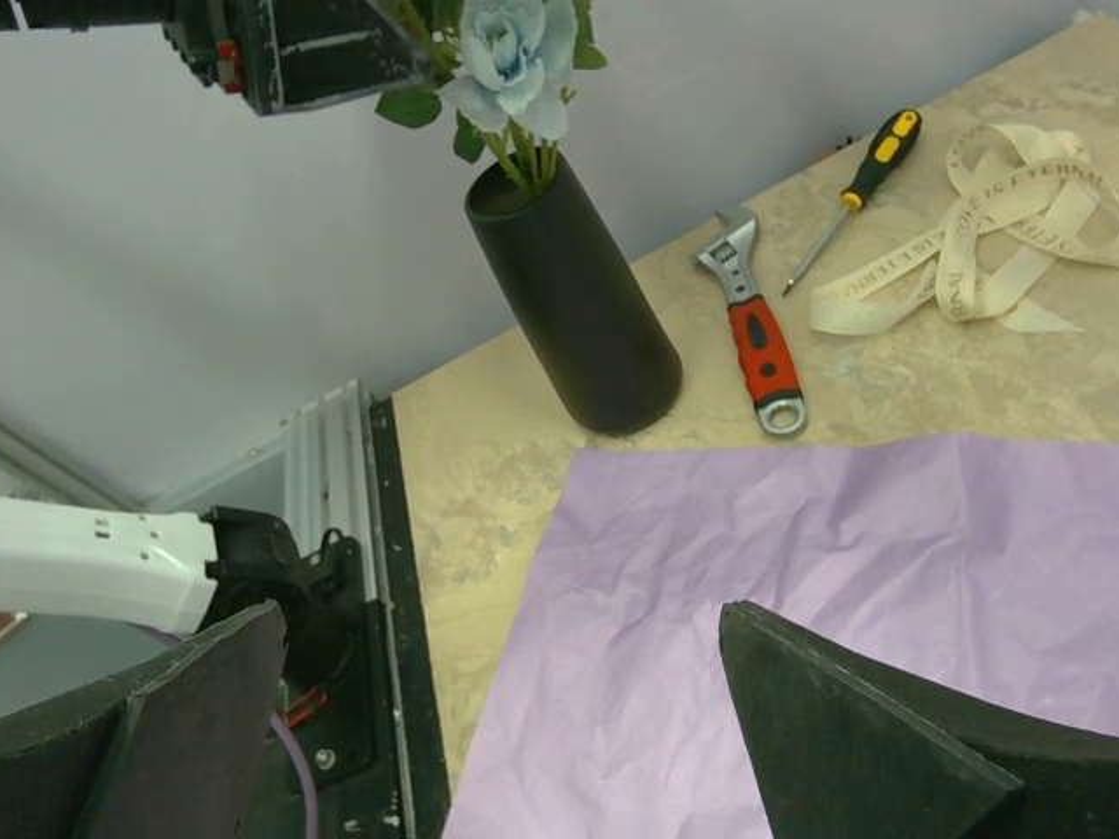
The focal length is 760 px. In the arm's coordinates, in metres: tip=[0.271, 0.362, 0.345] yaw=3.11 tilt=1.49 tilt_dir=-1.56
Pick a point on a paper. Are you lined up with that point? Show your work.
Paper: at (1011, 567)
Spot straight below the gripper: below the picture
Offset right in the picture ≈ 0.155 m
Offset up in the picture ≈ 0.146 m
Picture right, in the arm's axes = (cos(yaw), sin(yaw)) = (cos(3.11), sin(3.11)) = (-1.000, 0.032)
Picture up, in the arm's axes = (-sin(yaw), cos(yaw)) = (-0.032, -1.000)
Move = offset right * picture right + offset up * picture up = 0.155 * (-1.000, 0.032) + 0.146 * (-0.032, -1.000) = (-0.160, -0.141) m
Goal = tip + move = (0.271, 0.362) + (-0.160, -0.141) = (0.111, 0.221) m
Distance to move = sqrt((-0.160)^2 + (-0.141)^2) = 0.213 m
Lined up (within 0.02 m)? 0.213 >= 0.02, so no
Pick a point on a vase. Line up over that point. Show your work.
Vase: at (563, 275)
Spot straight below the gripper: below the picture
Offset right in the picture ≈ -0.032 m
Offset up in the picture ≈ 0.324 m
Picture right, in the arm's axes = (cos(yaw), sin(yaw)) = (cos(3.11), sin(3.11)) = (-1.000, 0.032)
Picture up, in the arm's axes = (-sin(yaw), cos(yaw)) = (-0.032, -1.000)
Move = offset right * picture right + offset up * picture up = -0.032 * (-1.000, 0.032) + 0.324 * (-0.032, -1.000) = (0.022, -0.325) m
Goal = tip + move = (0.271, 0.362) + (0.022, -0.325) = (0.293, 0.037) m
Distance to move = sqrt(0.022^2 + (-0.325)^2) = 0.326 m
Lined up before moving (within 0.02 m)? 0.326 >= 0.02, so no
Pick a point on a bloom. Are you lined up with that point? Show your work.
Bloom: at (507, 88)
Spot straight below the gripper: below the picture
Offset right in the picture ≈ -0.008 m
Offset up in the picture ≈ 0.300 m
Picture right, in the arm's axes = (cos(yaw), sin(yaw)) = (cos(3.11), sin(3.11)) = (-1.000, 0.032)
Picture up, in the arm's axes = (-sin(yaw), cos(yaw)) = (-0.032, -1.000)
Move = offset right * picture right + offset up * picture up = -0.008 * (-1.000, 0.032) + 0.300 * (-0.032, -1.000) = (-0.002, -0.300) m
Goal = tip + move = (0.271, 0.362) + (-0.002, -0.300) = (0.269, 0.062) m
Distance to move = sqrt((-0.002)^2 + (-0.300)^2) = 0.300 m
Lined up (within 0.02 m)? 0.300 >= 0.02, so no
